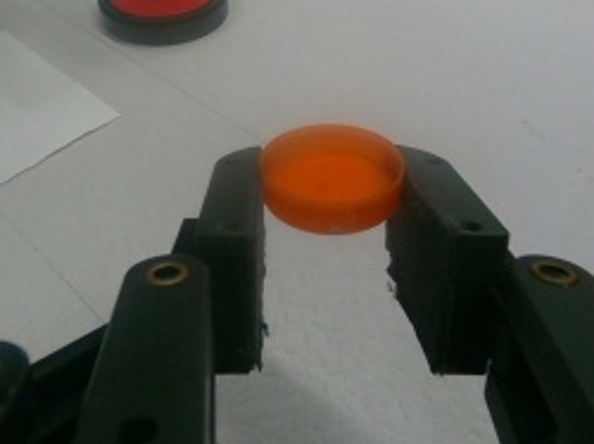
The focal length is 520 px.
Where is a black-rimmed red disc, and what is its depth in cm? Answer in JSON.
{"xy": [162, 1], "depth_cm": 27.1}
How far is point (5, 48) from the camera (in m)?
0.26
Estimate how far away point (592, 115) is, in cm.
22.9
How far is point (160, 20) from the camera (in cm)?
25.7
